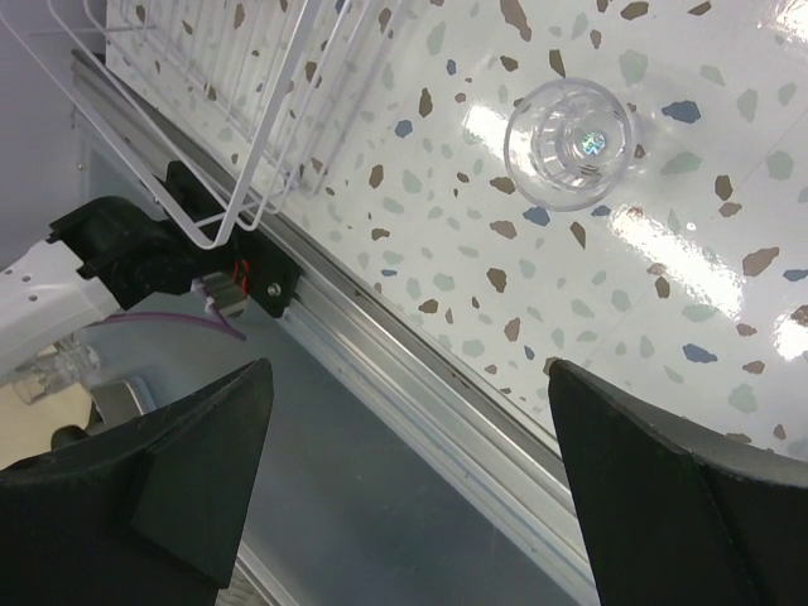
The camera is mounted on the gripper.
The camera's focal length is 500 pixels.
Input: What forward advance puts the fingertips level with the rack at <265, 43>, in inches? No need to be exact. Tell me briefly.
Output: Along the tool axis, the rack at <265, 43> sits beyond the tool tip by 14 inches.
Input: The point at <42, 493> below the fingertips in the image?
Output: Yes.
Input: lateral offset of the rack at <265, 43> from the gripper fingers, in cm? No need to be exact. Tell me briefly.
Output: Measured sideways from the fingers, the position of the rack at <265, 43> is 12 centimetres left.
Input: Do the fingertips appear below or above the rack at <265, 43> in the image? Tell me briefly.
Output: In the image, the fingertips are below the rack at <265, 43>.
